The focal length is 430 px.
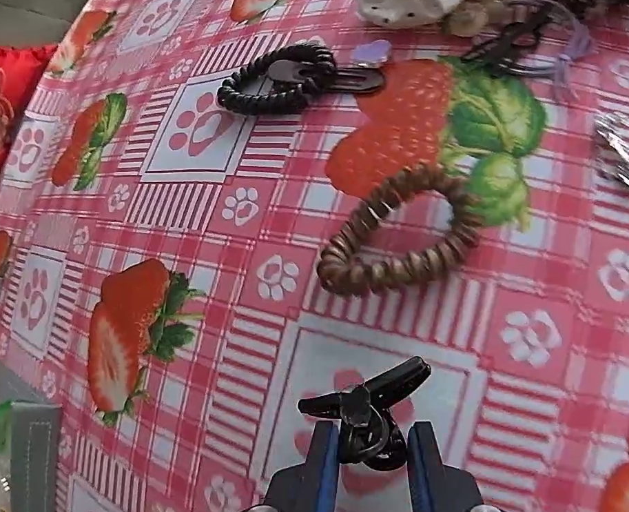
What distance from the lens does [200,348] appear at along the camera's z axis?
0.581 ft

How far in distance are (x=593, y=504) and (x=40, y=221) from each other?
37.8 cm

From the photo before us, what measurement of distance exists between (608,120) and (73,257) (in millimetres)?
297

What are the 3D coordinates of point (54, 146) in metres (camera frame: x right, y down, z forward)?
(-0.230, -0.105, 0.316)

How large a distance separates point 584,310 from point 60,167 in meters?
0.35

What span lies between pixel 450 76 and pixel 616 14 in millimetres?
97

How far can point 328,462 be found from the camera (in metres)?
0.09

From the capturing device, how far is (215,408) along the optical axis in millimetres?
165

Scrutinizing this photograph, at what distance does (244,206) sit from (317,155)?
39mm

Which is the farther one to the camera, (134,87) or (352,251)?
(134,87)

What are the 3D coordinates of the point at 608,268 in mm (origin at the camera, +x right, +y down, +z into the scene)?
(98, 0, 118)

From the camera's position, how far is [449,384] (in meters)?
0.13

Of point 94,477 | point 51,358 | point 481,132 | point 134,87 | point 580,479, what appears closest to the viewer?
point 580,479

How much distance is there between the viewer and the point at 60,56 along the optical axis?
1.141 ft

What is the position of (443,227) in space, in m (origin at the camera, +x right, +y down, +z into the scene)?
(0.046, -0.011, 0.147)

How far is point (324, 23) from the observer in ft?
0.69

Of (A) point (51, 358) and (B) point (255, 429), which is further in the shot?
(A) point (51, 358)

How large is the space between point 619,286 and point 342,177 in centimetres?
11.3

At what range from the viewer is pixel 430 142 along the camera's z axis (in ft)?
0.52

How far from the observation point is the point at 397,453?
0.11 m

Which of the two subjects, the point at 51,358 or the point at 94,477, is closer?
the point at 94,477

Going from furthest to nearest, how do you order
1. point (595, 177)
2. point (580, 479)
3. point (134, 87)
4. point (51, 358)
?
1. point (134, 87)
2. point (51, 358)
3. point (595, 177)
4. point (580, 479)

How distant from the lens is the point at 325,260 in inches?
5.74
